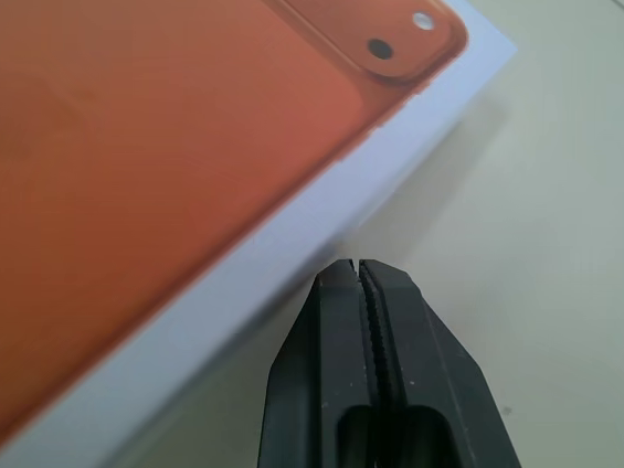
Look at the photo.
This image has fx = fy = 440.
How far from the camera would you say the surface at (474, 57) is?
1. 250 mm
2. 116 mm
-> 2.
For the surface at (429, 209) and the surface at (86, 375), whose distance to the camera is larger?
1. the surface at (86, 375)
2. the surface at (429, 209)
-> 2.
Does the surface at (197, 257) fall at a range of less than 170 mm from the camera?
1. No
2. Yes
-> 2.
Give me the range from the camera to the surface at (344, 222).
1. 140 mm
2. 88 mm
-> 2.
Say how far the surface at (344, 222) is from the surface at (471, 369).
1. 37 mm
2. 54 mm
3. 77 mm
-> 1.
